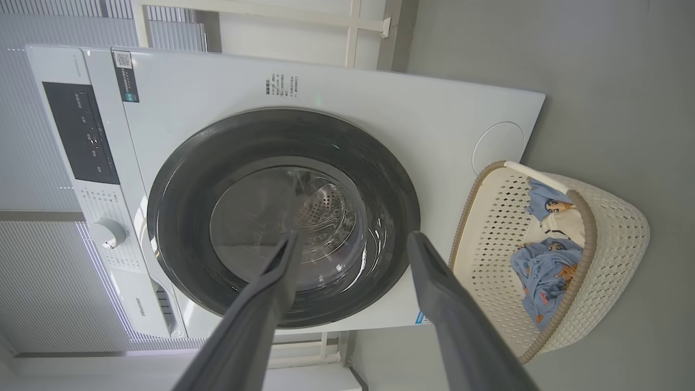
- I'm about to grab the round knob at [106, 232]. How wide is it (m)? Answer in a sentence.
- The round knob at [106, 232] has a width of 0.051 m.
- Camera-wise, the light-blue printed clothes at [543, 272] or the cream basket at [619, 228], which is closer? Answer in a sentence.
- The light-blue printed clothes at [543, 272] and the cream basket at [619, 228] differ in depth, and the closer of them is the cream basket.
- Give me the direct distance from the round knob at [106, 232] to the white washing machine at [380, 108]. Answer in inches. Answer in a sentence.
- The real-world distance between the round knob at [106, 232] and the white washing machine at [380, 108] is approximately 19.2 in.
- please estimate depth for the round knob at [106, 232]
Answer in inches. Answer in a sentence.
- The range from the camera to the round knob at [106, 232] is 17.0 in.
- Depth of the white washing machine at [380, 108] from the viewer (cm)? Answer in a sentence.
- From where the picture was taken, the white washing machine at [380, 108] is about 41.7 cm away.
